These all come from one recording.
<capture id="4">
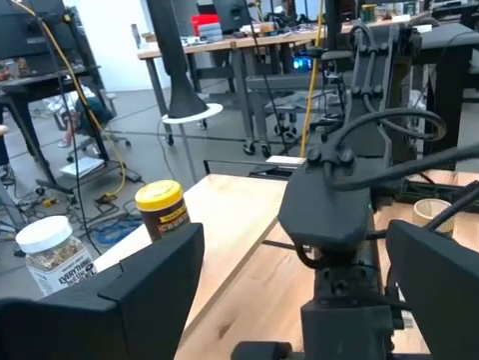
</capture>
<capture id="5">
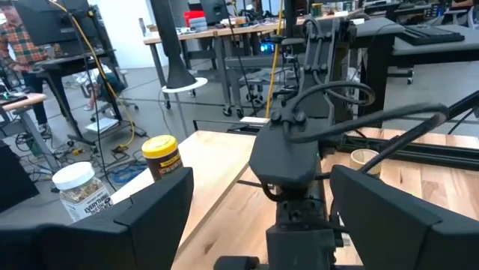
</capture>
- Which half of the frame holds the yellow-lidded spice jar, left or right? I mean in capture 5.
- left
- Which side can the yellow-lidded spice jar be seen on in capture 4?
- left
